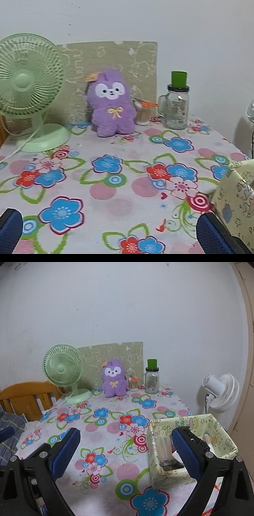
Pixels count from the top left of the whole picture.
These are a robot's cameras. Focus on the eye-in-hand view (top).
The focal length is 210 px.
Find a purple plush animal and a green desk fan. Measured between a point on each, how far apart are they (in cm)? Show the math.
Purple plush animal: pixel (113, 104), depth ≈ 61.8 cm
Green desk fan: pixel (24, 93), depth ≈ 45.5 cm
Difference across the image ≈ 21.2 cm
Depth difference = 61.8 - 45.5 = 16.3 cm
Straight-line distance = sqrt(difference across the image^2 + depth difference^2) = sqrt(21.2^2 + 16.3^2) = 26.7 cm
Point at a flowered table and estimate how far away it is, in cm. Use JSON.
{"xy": [92, 185], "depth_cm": 43.3}
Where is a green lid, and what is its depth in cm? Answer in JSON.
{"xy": [179, 79], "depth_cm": 59.9}
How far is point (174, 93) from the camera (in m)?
0.62
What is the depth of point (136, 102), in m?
0.70
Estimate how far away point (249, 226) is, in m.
0.23
